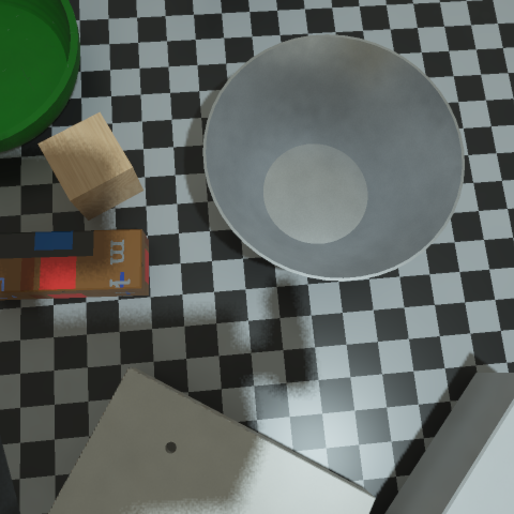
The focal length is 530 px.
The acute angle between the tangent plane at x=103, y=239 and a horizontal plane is 0°.
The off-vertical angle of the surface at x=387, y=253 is 27°.
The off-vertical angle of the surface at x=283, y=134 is 28°.
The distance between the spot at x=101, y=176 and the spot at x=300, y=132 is 0.12 metres.
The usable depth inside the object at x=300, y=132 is 0.06 metres.
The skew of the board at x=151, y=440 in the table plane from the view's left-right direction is 27°.
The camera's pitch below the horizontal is 77°.
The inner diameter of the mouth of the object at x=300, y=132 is 0.12 metres.
